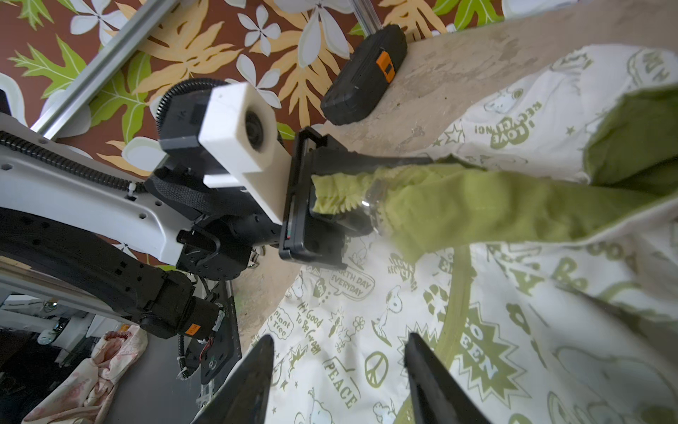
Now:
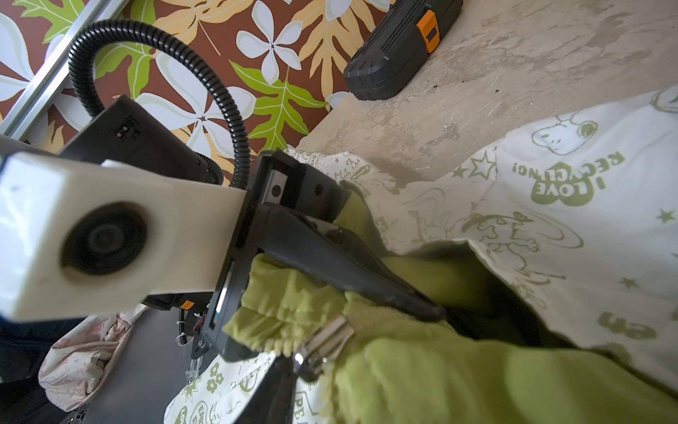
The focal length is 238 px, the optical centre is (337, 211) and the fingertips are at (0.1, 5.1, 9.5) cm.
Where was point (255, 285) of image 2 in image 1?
[320, 185]
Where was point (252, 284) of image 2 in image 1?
[318, 185]
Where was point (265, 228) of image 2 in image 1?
[312, 163]
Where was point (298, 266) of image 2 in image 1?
[341, 169]
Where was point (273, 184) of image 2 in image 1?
[308, 148]
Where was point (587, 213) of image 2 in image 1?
[527, 145]
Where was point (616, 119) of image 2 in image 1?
[532, 83]
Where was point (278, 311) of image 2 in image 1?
[339, 192]
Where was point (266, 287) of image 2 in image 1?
[326, 184]
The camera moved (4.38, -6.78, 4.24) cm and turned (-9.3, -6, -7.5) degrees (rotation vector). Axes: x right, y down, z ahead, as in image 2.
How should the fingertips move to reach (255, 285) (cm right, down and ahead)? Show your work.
Match in image 1: (320, 185)
Lens distortion: small
Without the rotation = (320, 185) rotated by (9.3, 6, 7.5) degrees = (351, 145)
Disparity in y = 145 - 285 = -140 px
Pixels from centre = 145 - 211 = -66 px
Depth = (focal length * move down - pixels from centre * move ahead) / disparity = (238 * (-6.78) - (-66) * 4.24) / (-140) = (-1613.64 - (-279.84)) / (-140) = -1333.8 / (-140) = 9.5 cm
Right of the camera ~ -3.3 cm
Down from the camera ~ 2.8 cm
Offset = (right, down, depth) - fingertips = (-3.3, 2.8, 9.5) - (0.1, 5.1, 9.5) = (-3.4, -2.3, 0.0) cm
Would the fingertips close on that exact spot? no
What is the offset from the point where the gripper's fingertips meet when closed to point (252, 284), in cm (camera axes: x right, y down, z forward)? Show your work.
Match in image 1: (318, 185)
Lens distortion: small
Without the rotation = (318, 185) rotated by (9.3, 6, 7.5) degrees = (349, 144)
Disparity in y = 144 - 284 = -140 px
Pixels from centre = 144 - 211 = -67 px
Depth = (focal length * move down - pixels from centre * move ahead) / disparity = (238 * (-6.78) - (-67) * 4.24) / (-140) = (-1613.64 - (-284.08)) / (-140) = -1329.56 / (-140) = 9.5 cm
Right of the camera ~ -3.4 cm
Down from the camera ~ 2.7 cm
Offset = (right, down, depth) - fingertips = (-3.4, 2.7, 9.5) - (0.1, 5.1, 9.5) = (-3.5, -2.4, 0.0) cm
Would the fingertips close on that exact spot? no
